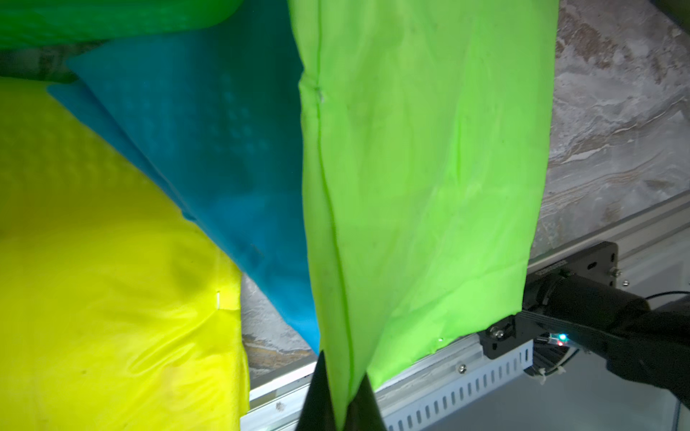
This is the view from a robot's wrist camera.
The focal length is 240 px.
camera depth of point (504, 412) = 29.4cm.
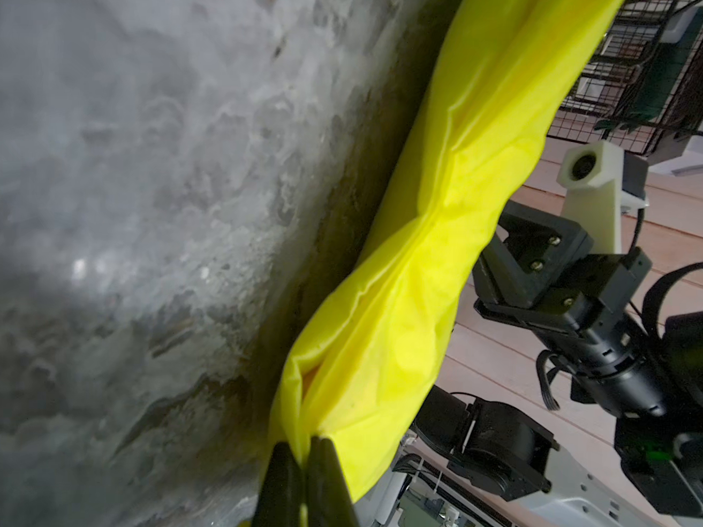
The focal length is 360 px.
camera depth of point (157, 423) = 7.5cm.
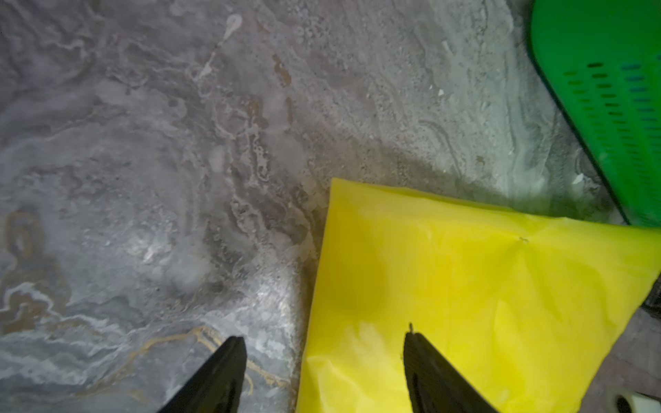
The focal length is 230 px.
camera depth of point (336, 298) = 12.9cm.
